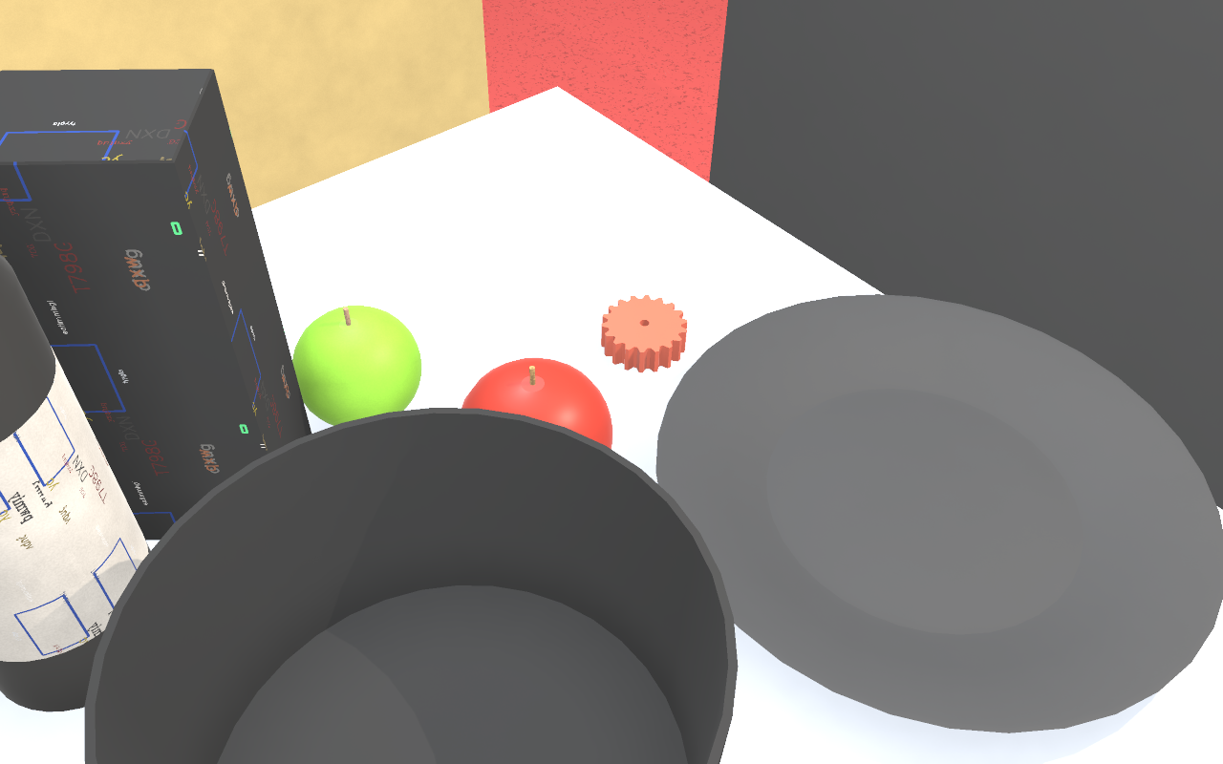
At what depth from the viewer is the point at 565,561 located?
0.446 metres

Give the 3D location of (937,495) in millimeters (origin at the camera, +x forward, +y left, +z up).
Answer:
(518, -162, -56)

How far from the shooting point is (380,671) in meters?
0.443

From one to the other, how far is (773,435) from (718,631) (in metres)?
0.209

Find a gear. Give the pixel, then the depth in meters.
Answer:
(643, 333), 0.580 meters

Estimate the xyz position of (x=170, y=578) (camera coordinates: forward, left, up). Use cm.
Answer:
(36.0, 15.2, -6.8)

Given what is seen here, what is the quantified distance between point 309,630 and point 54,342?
156mm

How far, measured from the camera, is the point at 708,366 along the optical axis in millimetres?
553

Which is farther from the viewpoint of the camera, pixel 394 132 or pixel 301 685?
pixel 394 132

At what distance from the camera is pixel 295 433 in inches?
19.90

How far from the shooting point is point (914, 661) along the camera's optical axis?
445mm

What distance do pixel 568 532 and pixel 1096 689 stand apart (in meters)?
0.225

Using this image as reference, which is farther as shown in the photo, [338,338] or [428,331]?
[428,331]

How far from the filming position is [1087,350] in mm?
775

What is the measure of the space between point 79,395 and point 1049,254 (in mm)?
642

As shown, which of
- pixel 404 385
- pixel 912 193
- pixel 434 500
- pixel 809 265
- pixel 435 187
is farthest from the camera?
pixel 912 193

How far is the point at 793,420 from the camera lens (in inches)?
21.72

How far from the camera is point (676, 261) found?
65.2 cm
